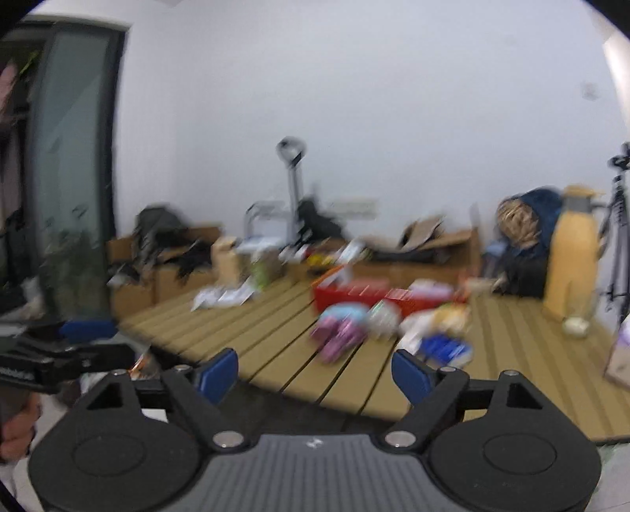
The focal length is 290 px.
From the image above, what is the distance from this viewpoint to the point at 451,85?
99.9cm

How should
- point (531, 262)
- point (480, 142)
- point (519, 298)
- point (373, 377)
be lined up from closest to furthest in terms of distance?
point (373, 377) < point (519, 298) < point (531, 262) < point (480, 142)

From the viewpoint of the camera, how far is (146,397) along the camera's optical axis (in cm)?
7.9

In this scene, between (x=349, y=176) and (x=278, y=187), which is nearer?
(x=349, y=176)

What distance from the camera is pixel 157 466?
43mm

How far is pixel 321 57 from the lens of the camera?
1189 millimetres

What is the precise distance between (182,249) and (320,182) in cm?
91.6

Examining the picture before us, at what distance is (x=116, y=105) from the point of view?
1.388m

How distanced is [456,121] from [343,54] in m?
0.662

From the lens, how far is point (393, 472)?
0.046 m

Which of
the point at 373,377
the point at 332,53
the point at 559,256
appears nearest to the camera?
the point at 373,377

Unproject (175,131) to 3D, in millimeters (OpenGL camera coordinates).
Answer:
(-996, 1086, -1694)

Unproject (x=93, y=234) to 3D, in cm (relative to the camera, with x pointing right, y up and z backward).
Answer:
(-149.5, 34.2, -153.0)

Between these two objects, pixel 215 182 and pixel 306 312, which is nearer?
pixel 306 312

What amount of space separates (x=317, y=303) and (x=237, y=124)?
1398 millimetres

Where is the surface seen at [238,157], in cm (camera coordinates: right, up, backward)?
(-45.7, 74.5, -156.4)

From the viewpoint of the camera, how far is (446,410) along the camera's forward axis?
0.068 meters

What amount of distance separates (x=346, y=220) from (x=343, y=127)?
1.554 ft

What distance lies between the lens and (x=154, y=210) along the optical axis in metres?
1.658

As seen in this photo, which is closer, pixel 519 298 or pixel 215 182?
pixel 519 298

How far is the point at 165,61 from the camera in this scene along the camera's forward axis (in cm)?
150.9

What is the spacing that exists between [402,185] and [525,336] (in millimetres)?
959

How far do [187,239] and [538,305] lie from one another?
1818mm
